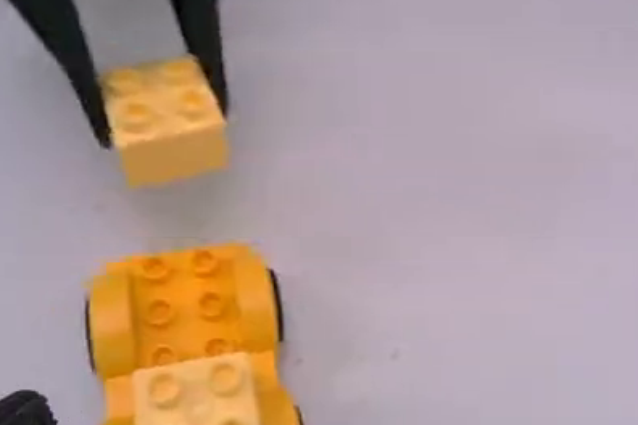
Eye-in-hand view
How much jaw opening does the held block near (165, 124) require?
31 millimeters
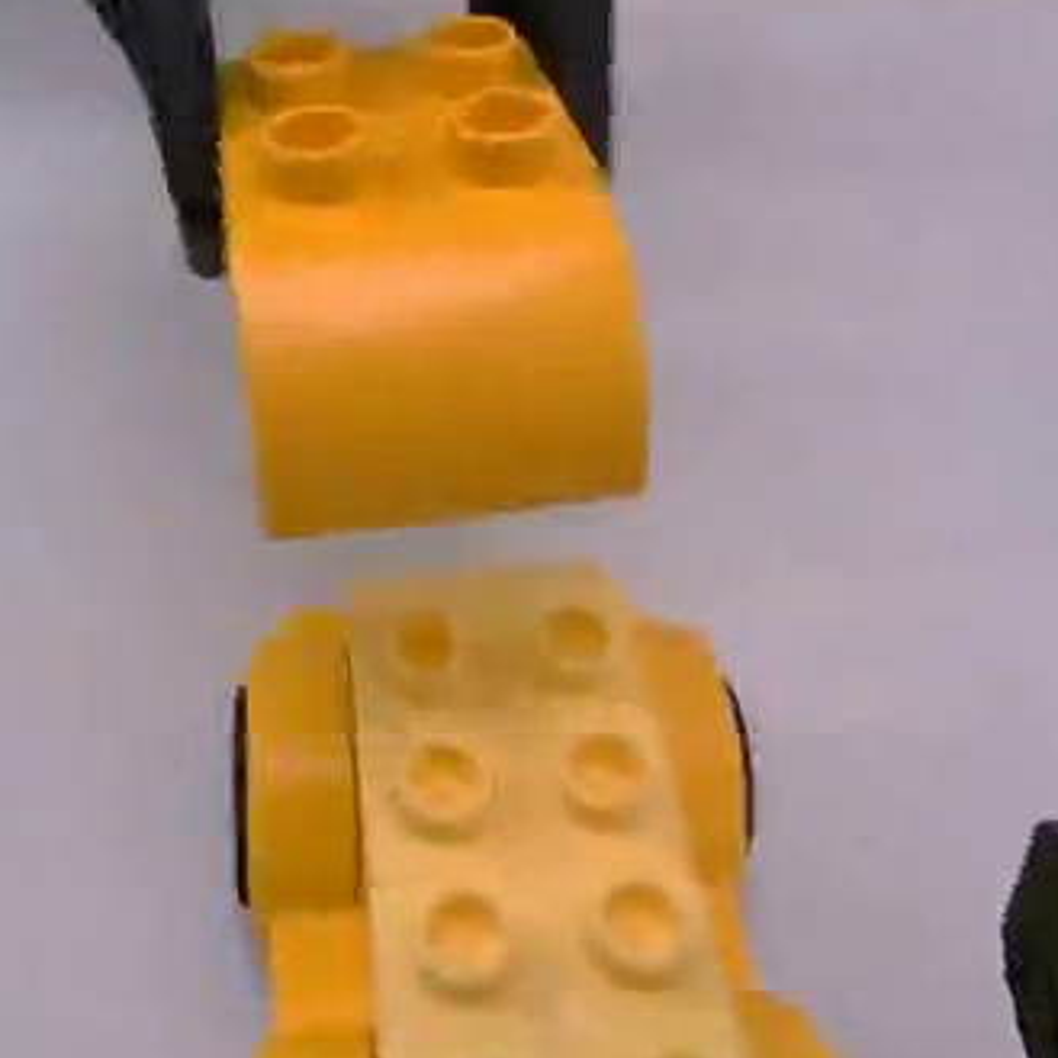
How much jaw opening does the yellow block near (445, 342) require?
31 millimeters
